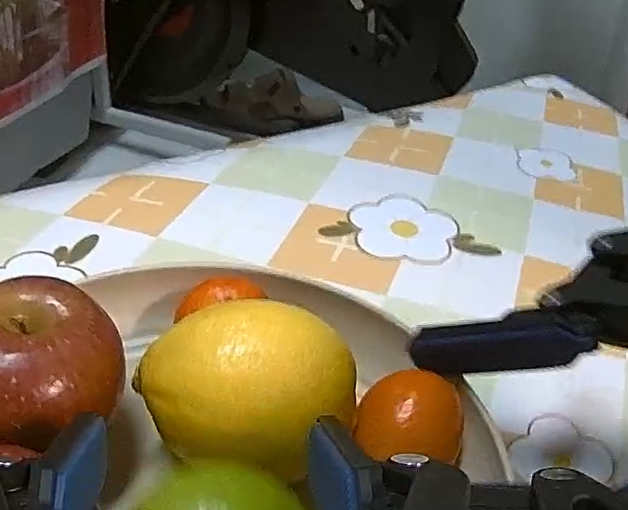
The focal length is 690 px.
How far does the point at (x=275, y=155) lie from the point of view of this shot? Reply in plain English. 384 millimeters, roughly.
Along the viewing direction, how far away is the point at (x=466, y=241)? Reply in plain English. I'd estimate 329 millimeters.
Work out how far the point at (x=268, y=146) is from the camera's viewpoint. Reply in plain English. The point at (x=268, y=146) sits about 394 millimeters away.
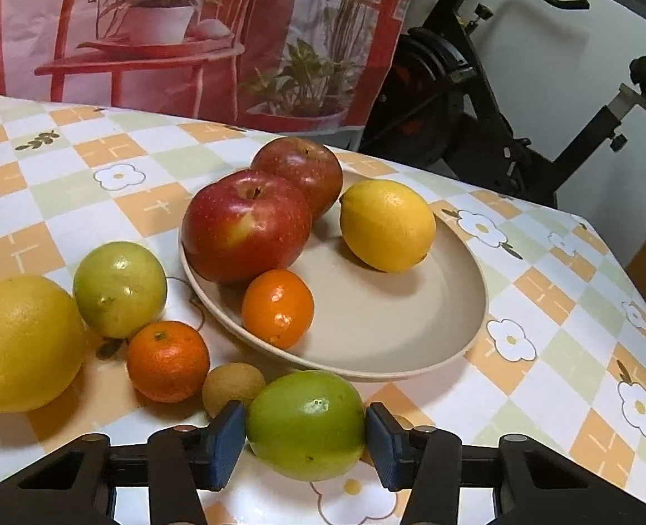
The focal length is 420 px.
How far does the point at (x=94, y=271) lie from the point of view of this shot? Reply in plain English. 169 millimeters, roughly.
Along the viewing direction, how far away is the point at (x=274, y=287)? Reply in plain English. I'd estimate 196 millimeters.
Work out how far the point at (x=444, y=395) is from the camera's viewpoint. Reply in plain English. The point at (x=444, y=395) sits about 216 millimeters away.
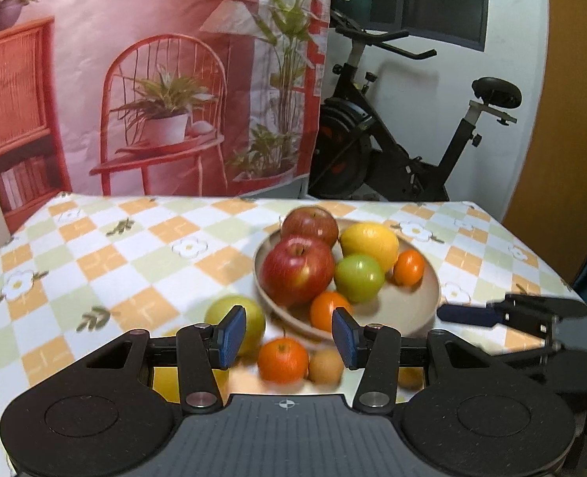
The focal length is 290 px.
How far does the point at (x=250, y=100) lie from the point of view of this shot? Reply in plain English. 937 millimeters, roughly.
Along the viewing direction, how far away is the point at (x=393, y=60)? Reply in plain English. I'd estimate 1230 millimeters.
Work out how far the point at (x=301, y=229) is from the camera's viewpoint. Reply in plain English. The point at (x=301, y=229) sits about 293 millimeters away.
